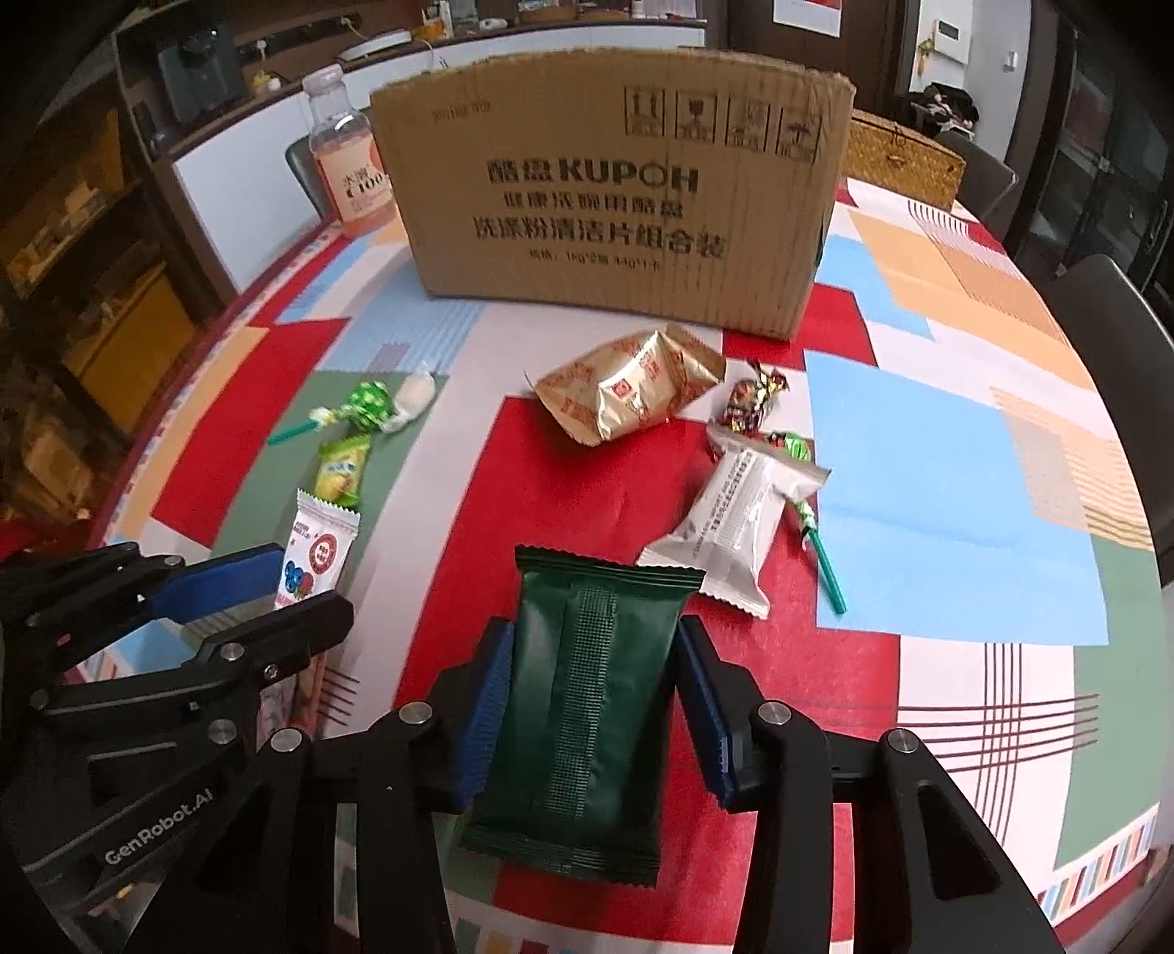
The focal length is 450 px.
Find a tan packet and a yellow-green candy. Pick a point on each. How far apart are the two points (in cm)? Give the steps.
Tan packet: at (624, 393), depth ≈ 17.5 cm
Yellow-green candy: at (342, 467), depth ≈ 18.6 cm
Difference across the image ≈ 13.1 cm
Depth difference = 18.6 - 17.5 = 1.1 cm
Distance = sqrt(difference across the image^2 + depth difference^2) = sqrt(13.1^2 + 1.1^2) = 13.1 cm
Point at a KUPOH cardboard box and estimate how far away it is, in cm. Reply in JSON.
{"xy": [610, 199], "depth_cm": 17.8}
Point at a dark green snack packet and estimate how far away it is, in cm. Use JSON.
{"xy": [580, 705], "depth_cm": 10.2}
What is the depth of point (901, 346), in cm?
22.8
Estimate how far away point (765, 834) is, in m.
0.051
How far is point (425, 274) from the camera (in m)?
0.247
